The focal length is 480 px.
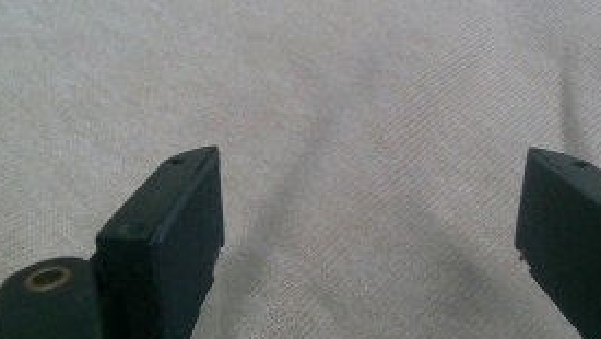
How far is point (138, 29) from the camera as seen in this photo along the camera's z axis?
15.3 centimetres

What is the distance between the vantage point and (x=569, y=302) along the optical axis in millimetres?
83

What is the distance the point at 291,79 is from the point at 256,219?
0.048 m

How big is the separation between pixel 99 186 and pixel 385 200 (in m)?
0.077

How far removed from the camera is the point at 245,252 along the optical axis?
0.368ft

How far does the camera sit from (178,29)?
153 millimetres

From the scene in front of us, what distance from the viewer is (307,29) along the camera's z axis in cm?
15.6

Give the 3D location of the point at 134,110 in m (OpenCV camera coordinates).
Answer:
(-0.047, -0.017, 0.139)

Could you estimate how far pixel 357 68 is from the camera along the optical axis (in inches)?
5.90

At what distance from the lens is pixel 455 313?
12.0 cm

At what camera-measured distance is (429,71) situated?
0.151m

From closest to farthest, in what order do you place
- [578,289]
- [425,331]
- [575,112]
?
[578,289]
[425,331]
[575,112]

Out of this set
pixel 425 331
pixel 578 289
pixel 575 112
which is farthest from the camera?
pixel 575 112

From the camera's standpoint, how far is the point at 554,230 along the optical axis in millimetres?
87

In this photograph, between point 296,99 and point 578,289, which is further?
point 296,99

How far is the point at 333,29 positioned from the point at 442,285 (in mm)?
88

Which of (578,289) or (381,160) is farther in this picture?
(381,160)

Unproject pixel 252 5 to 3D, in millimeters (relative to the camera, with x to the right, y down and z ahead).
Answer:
(-16, -55, 160)

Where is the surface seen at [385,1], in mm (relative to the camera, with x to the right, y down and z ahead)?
(30, -59, 163)

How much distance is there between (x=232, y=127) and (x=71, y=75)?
0.051 metres

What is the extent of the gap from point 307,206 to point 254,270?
2.4cm

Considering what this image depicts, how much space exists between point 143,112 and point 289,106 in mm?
42
